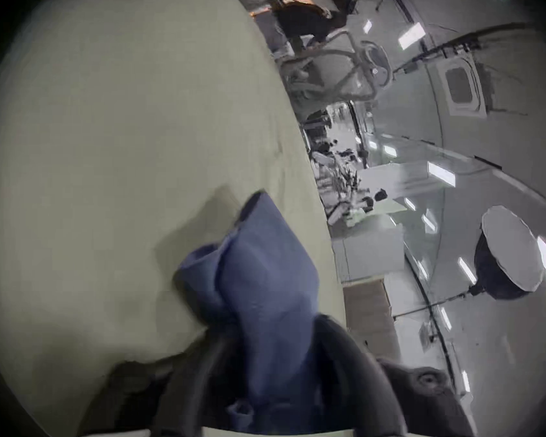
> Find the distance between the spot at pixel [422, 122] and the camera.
4.56 metres
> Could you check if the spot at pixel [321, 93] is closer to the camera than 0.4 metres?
Nope
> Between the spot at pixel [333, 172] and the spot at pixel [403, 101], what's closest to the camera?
The spot at pixel [333, 172]
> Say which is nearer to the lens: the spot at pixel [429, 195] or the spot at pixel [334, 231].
The spot at pixel [334, 231]
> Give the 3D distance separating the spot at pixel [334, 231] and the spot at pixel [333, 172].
1.32 metres
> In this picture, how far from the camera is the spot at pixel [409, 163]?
4.88 metres
